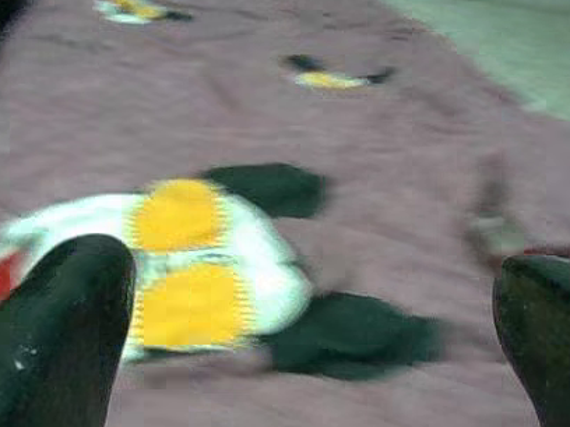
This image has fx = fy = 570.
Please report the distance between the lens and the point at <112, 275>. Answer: Roughly 8.9 cm.
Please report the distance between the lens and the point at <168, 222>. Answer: Roughly 38.3 cm.
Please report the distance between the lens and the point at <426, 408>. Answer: Roughly 25.3 cm.
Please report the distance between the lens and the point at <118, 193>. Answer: Roughly 41.1 cm.
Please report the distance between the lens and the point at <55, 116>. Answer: Roughly 51.6 cm.
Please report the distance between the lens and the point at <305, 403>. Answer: Roughly 24.6 cm.
